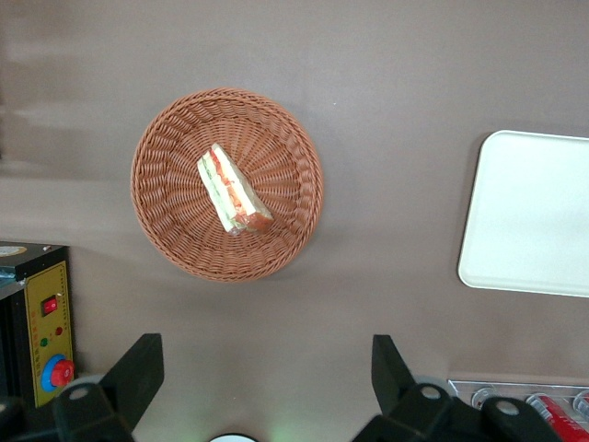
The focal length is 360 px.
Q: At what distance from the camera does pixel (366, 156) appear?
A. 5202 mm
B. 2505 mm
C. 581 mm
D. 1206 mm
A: C.
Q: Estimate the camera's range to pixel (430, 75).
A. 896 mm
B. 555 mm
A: B.
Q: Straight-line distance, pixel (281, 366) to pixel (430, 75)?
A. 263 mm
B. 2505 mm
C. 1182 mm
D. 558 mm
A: D.
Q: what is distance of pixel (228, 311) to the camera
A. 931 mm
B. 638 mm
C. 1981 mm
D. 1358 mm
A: B.
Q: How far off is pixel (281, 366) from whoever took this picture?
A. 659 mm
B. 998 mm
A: A.
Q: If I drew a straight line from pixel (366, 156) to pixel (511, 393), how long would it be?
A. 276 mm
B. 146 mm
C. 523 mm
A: C.
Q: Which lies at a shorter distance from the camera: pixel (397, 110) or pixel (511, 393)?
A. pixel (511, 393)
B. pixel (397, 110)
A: B.
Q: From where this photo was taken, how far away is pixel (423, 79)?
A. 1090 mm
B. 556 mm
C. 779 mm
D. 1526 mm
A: B.
